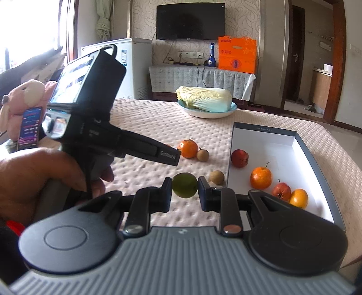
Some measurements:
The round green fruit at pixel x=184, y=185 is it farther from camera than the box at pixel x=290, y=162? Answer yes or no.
No

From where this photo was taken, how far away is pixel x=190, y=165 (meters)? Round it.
It's about 0.31 meters away.

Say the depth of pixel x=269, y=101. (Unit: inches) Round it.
Its depth is about 79 inches.

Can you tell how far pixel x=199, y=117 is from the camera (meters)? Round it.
0.53 meters.

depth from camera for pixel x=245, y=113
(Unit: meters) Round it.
That's 0.58 meters.

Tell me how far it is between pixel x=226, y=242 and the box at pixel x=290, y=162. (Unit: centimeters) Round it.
About 34 centimeters apart.

